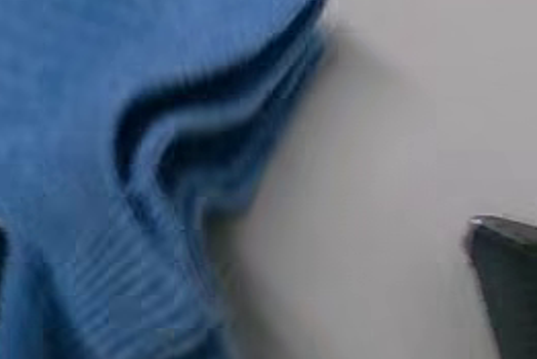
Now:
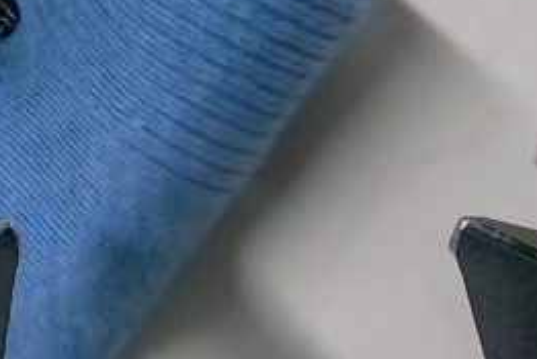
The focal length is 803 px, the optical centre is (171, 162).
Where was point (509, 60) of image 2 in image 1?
out of view
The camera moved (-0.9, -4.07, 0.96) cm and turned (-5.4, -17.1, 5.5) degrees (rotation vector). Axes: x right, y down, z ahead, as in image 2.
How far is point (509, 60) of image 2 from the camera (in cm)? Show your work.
Same point in image 1: out of view, so can't triangulate
Estimated depth: about 11.3 cm
